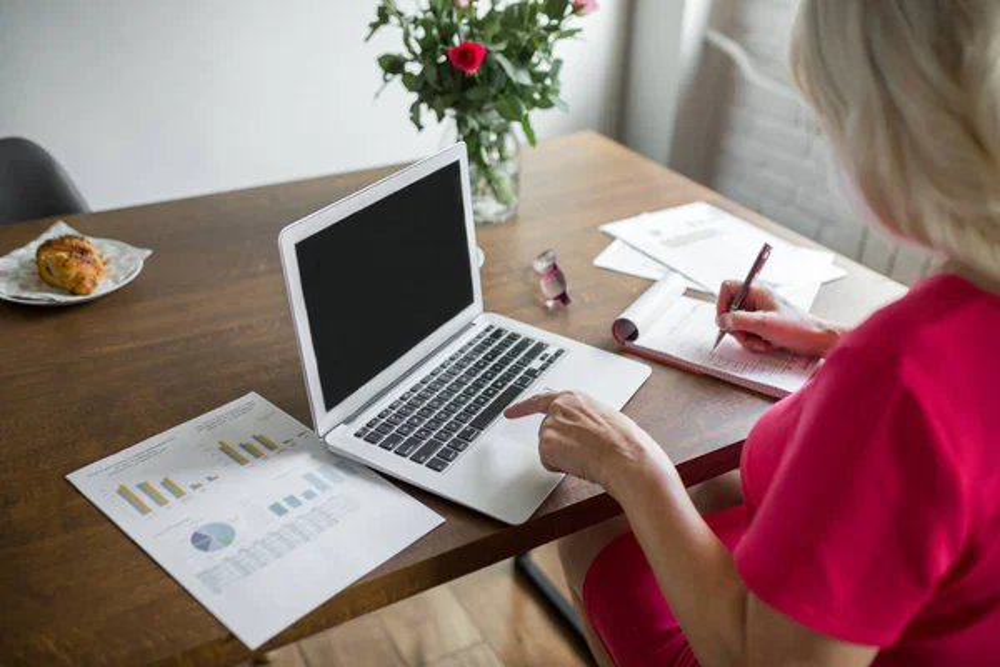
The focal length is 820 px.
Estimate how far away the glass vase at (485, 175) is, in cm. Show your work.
Edges: (480, 117), (504, 222)
Real span: about 19.8 cm
Apparent span = sqrt((504 - 480)^2 + (222 - 117)^2) = 108 px
Distance from the camera = focal length * real span / apparent span = 820 * 19.8 / 108 = 150.3 cm
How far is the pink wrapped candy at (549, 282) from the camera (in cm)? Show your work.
Edges: (545, 250), (562, 305)
Real span: about 9.3 cm
Apparent span = sqrt((562 - 545)^2 + (305 - 250)^2) = 58 px
Distance from the camera = focal length * real span / apparent span = 820 * 9.3 / 58 = 131.5 cm
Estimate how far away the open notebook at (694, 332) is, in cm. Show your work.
Edges: (634, 300), (786, 396)
Real span: about 26.1 cm
Apparent span = sqrt((786 - 634)^2 + (396 - 300)^2) = 180 px
Distance from the camera = focal length * real span / apparent span = 820 * 26.1 / 180 = 118.9 cm
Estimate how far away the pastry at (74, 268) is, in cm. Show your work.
Edges: (35, 264), (105, 264)
Real span: about 10.9 cm
Apparent span = 105 - 35 = 70 px
Distance from the camera = focal length * real span / apparent span = 820 * 10.9 / 70 = 127.7 cm
